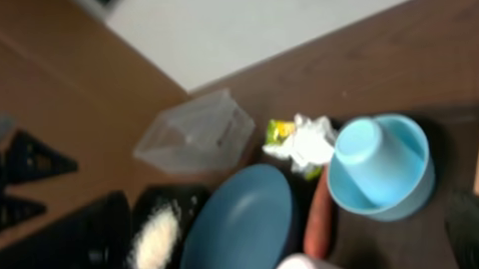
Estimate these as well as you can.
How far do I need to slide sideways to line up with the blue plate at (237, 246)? 63 mm to the left
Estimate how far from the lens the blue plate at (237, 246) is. 467 mm
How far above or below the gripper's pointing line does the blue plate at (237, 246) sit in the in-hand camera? 320 mm down
